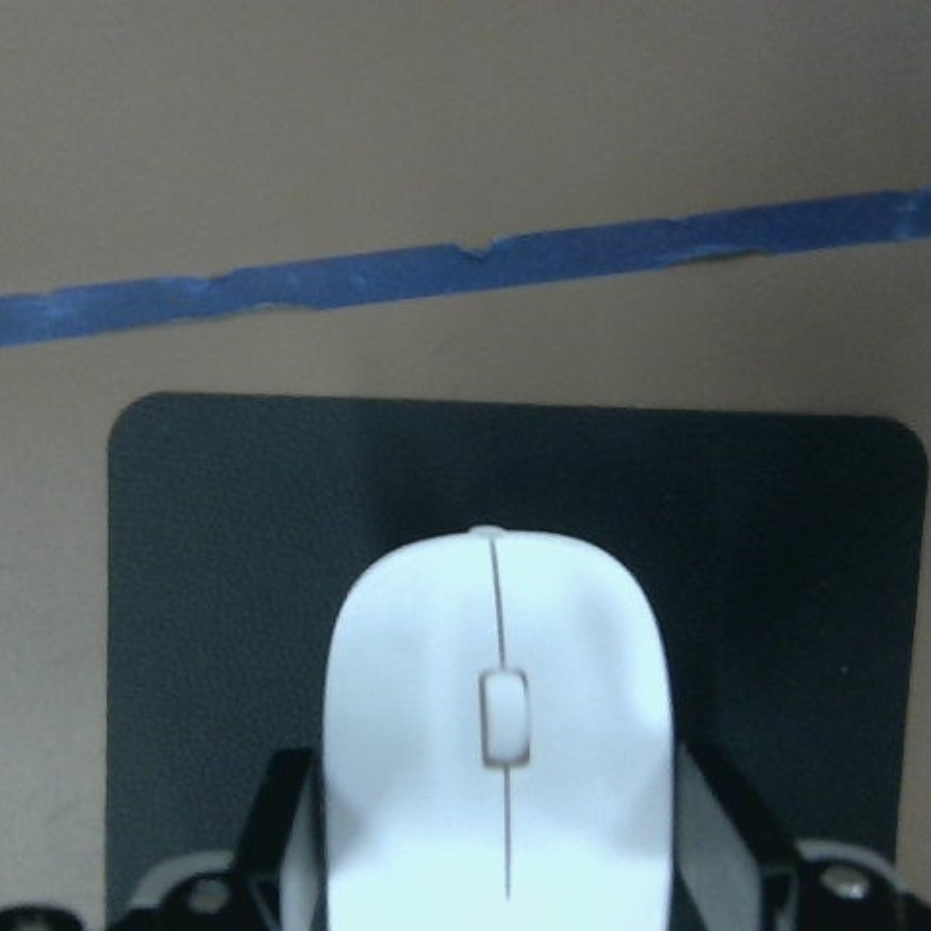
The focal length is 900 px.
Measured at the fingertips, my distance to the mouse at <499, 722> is 2.0 cm.
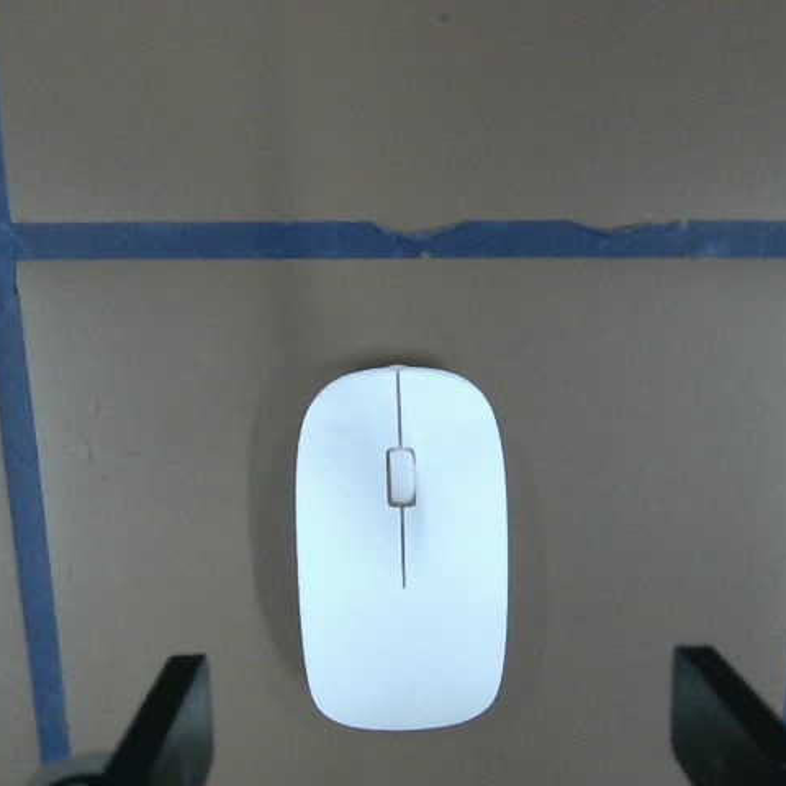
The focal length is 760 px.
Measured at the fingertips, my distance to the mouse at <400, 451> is 6.1 cm.
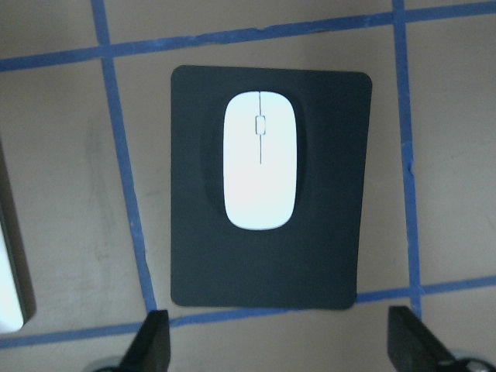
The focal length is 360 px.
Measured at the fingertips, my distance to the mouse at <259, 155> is 15.6 cm.
